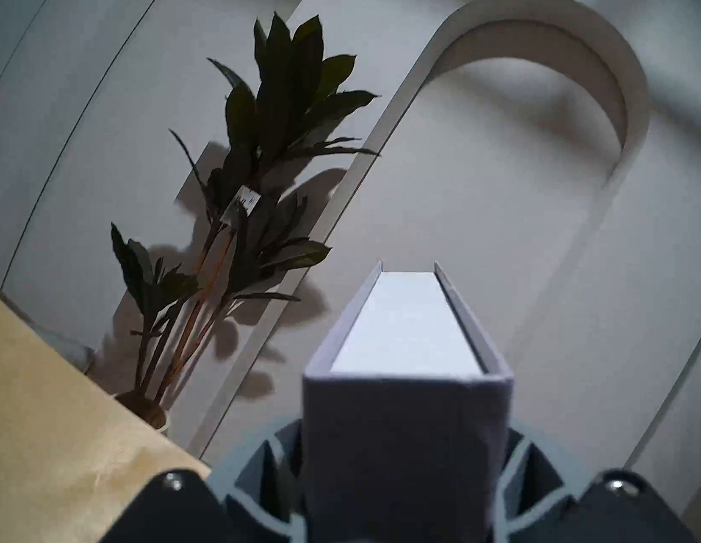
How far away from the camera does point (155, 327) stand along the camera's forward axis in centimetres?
129.1

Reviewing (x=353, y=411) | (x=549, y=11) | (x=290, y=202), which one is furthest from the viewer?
(x=549, y=11)

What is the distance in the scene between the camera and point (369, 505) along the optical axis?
71mm

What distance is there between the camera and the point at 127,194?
1746 mm

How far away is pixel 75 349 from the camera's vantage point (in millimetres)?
1516

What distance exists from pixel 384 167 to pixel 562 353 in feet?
3.023

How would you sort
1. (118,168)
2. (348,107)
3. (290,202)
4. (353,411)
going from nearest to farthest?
(353,411), (348,107), (290,202), (118,168)

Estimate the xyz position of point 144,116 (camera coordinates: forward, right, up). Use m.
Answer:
(1.754, -0.881, 0.658)

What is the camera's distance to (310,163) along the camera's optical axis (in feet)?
4.610

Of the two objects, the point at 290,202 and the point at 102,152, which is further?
the point at 102,152

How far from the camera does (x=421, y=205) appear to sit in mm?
1520

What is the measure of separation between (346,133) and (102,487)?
1231 millimetres

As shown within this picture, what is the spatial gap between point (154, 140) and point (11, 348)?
1477mm

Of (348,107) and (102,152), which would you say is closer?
(348,107)

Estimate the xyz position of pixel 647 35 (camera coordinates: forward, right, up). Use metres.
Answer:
(1.211, 1.018, 0.845)

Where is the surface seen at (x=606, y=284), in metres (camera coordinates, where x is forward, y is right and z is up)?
(1.206, 0.817, -0.038)

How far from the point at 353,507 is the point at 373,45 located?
5.086 feet

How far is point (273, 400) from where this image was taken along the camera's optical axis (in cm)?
160.2

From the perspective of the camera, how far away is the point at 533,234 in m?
1.428

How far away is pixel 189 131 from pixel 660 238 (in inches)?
70.76

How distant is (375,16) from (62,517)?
61.82 inches

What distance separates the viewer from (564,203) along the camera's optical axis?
4.632 ft

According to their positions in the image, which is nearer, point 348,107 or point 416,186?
point 348,107
